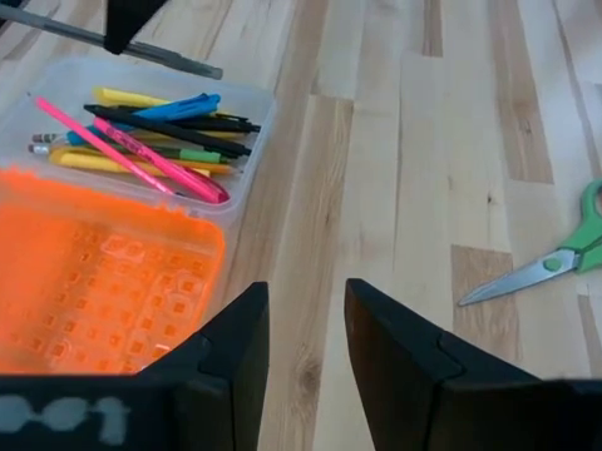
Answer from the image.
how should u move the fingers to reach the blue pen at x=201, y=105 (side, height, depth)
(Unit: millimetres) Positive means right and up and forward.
[-75, +36, +273]
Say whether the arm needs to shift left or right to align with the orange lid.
left
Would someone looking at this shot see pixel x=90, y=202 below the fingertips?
no
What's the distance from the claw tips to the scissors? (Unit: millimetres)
305
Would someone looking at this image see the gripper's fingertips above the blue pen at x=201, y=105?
no
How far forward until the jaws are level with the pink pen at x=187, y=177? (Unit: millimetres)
219
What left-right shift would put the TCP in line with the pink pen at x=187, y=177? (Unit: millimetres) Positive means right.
-80
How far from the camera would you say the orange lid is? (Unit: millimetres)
297
